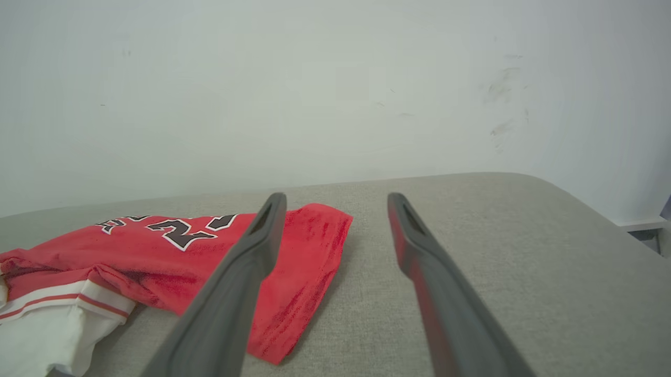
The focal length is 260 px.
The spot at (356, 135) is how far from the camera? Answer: Maybe 22.2 inches.
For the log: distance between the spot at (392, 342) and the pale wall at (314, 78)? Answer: My estimate is 18.6 inches.
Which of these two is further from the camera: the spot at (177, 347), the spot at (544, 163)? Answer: Looks like the spot at (544, 163).
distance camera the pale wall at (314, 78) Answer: I'd estimate 20.2 inches.
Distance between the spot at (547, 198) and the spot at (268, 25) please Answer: That's roughly 21.3 inches.
